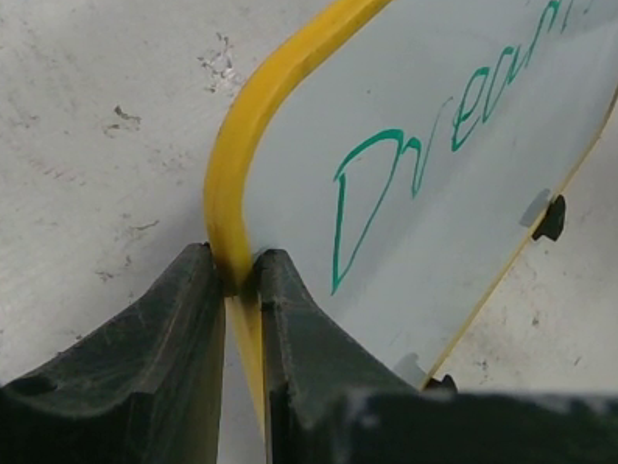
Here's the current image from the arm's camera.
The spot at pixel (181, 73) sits 37cm from the camera.
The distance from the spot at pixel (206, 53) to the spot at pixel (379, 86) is 24cm.
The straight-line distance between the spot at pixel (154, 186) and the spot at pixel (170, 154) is 2cm.
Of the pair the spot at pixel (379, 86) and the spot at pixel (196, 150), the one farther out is the spot at pixel (196, 150).
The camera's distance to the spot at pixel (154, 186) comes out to 35cm.
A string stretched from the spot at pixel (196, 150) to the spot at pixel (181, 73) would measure 4cm.
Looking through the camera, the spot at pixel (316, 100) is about 14cm away.
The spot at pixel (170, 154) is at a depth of 35cm.
